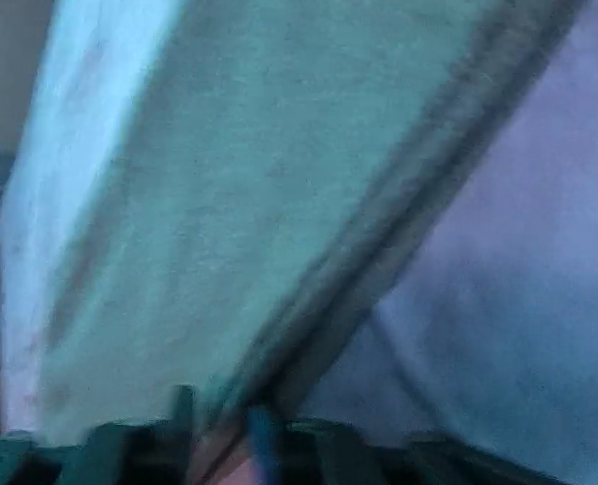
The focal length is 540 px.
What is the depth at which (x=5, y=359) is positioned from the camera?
3.190ft

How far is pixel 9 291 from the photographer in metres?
1.035

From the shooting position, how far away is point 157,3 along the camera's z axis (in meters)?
0.299

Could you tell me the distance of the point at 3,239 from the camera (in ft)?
4.196

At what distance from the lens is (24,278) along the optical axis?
0.851m

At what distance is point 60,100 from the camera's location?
2.087 ft
